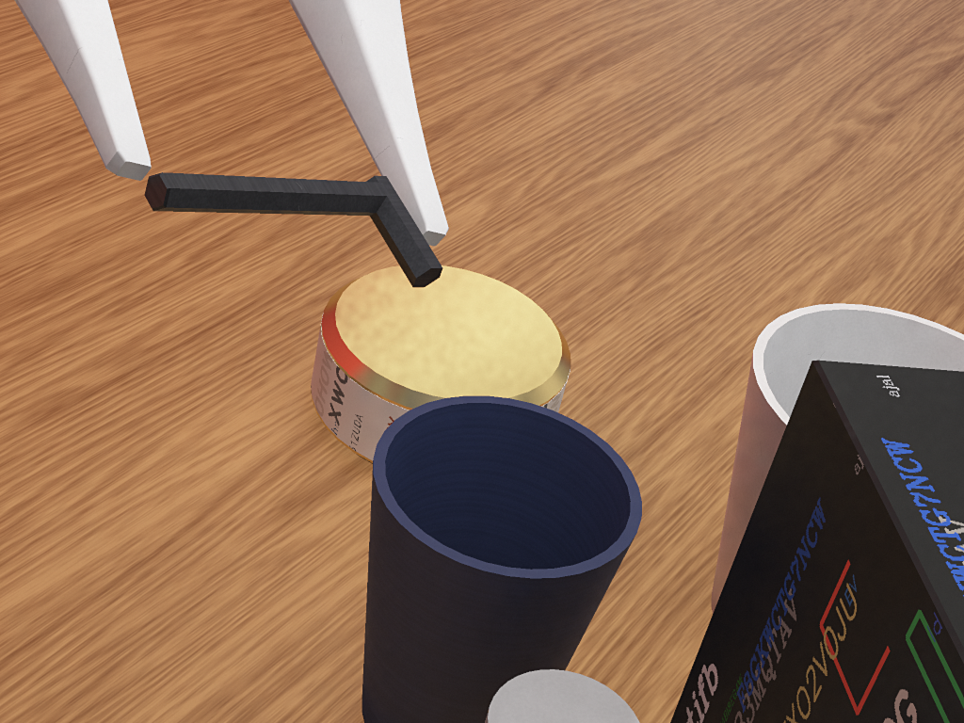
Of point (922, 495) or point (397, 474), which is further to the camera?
point (397, 474)

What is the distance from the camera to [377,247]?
630mm

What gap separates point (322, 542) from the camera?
0.49 metres

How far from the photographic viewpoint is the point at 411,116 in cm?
29.0

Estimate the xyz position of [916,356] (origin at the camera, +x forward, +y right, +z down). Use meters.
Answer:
(0.488, 0.133, -0.002)

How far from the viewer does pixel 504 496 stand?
1.417 ft

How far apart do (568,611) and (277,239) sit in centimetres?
28.0

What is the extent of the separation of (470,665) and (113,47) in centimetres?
19.7

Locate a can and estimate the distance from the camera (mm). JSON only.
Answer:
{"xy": [429, 350], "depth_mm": 520}

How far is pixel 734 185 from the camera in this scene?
732mm

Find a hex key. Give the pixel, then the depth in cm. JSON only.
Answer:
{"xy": [303, 201], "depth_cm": 25.6}

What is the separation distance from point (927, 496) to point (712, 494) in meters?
0.26

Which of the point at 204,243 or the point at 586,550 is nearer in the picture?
the point at 586,550

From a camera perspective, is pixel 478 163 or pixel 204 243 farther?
pixel 478 163

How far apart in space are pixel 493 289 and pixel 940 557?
0.986 ft

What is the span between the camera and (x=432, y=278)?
26.9 centimetres

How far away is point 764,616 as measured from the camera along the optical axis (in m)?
0.33

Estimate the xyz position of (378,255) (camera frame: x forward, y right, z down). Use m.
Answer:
(0.625, -0.040, -0.042)

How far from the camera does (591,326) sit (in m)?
0.61
